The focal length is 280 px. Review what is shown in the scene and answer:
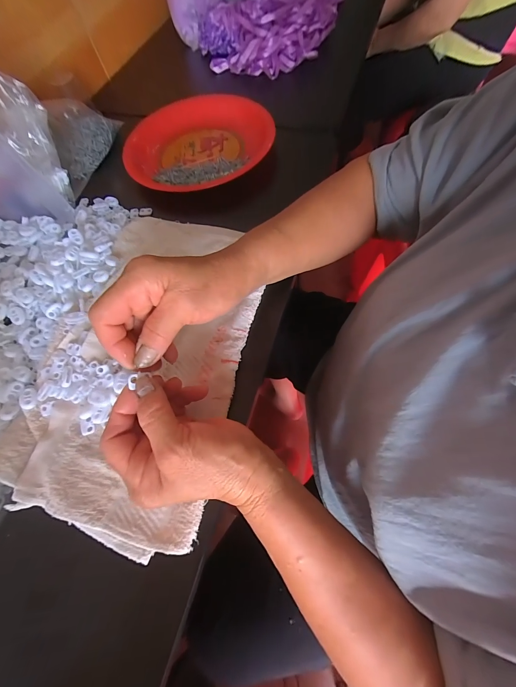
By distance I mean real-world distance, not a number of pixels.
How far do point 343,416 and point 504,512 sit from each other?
14.5cm

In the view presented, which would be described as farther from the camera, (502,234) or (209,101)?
(209,101)

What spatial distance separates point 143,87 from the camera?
0.625 meters

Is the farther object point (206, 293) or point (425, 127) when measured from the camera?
point (425, 127)

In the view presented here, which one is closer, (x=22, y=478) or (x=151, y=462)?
(x=151, y=462)

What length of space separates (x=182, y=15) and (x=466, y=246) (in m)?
0.770

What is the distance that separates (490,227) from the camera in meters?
0.189

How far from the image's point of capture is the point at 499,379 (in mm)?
168

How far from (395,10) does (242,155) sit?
98.1 cm

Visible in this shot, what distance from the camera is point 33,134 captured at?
0.350 meters

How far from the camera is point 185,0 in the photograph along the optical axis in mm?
553

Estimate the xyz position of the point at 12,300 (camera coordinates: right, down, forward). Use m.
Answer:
(-0.292, -0.052, 0.341)

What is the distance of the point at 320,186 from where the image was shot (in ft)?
1.006

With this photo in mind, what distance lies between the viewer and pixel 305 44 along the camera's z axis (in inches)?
20.71

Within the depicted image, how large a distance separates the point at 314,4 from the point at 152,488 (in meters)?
0.795

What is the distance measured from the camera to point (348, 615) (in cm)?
19.8

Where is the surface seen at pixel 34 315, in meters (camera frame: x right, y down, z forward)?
(-0.270, -0.034, 0.346)

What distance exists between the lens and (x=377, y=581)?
22.0 cm

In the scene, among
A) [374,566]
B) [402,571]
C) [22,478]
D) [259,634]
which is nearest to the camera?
[402,571]

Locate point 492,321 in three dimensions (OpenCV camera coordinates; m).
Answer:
(0.148, -0.014, 0.178)

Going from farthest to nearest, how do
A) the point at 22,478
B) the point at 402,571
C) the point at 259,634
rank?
1. the point at 259,634
2. the point at 22,478
3. the point at 402,571

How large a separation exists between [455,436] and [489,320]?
0.253ft

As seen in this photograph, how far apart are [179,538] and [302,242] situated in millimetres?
274
